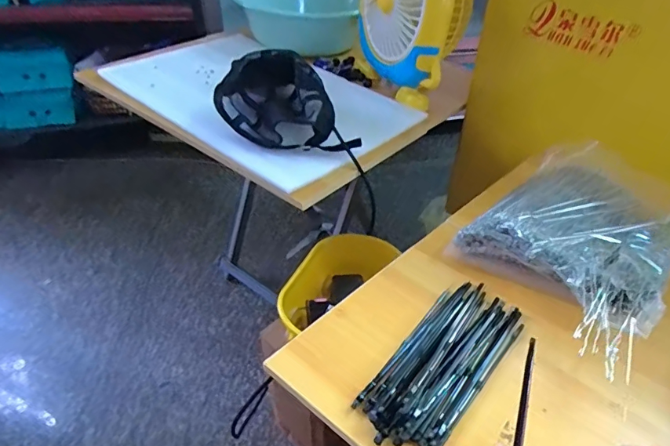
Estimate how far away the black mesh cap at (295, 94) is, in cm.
69.1
